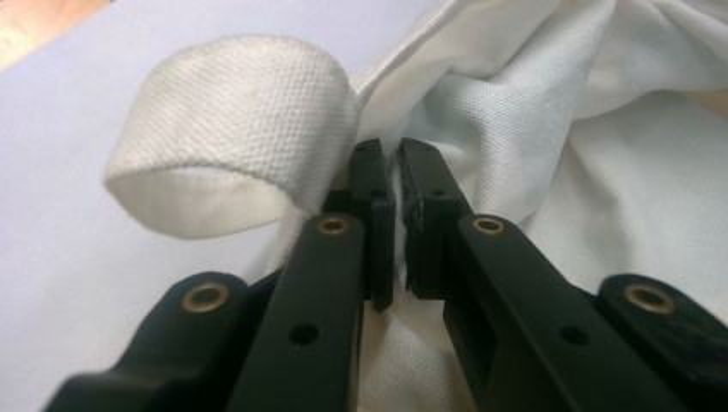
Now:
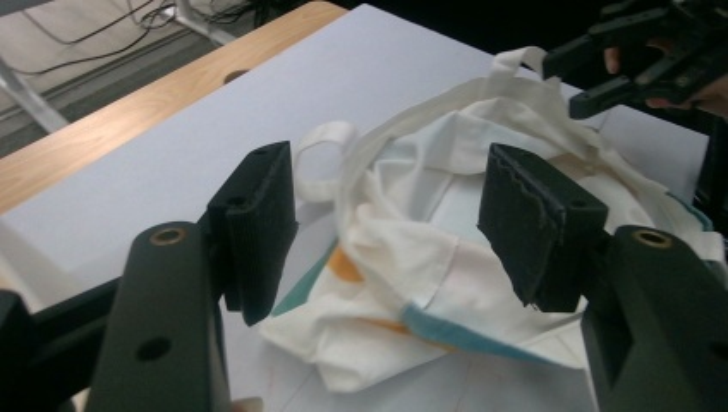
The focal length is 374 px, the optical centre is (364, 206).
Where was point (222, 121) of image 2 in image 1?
[95, 75]
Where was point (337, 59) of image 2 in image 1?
out of view
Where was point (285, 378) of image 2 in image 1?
out of view
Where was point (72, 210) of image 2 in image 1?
out of view
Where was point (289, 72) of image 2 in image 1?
out of view
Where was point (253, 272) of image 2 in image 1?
on the gripper
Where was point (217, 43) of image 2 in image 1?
out of view
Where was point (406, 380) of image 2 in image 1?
out of view
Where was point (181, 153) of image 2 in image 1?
[14, 145]
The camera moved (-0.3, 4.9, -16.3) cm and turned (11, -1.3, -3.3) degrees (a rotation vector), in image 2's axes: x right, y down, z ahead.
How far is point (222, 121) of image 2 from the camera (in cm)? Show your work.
Match in image 1: (95, 75)
Lens distortion: small
Without the rotation = (95, 75) rotated by (-11, 1.3, 3.3) degrees = (126, 139)
Shift in x = 126 - 222 = -96 px
Pixels from centre = 126 - 364 = -238 px
Depth = (focal length * move right - pixels from centre * move ahead) / shift = (374 * (-0.3) - (-238) * (-16.3)) / (-96) = (-112.2 - 3879.4) / (-96) = -3991.6 / (-96) = 41.6 cm
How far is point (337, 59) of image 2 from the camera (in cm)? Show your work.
Match in image 1: out of view, so can't triangulate
Depth ~ 49.5 cm
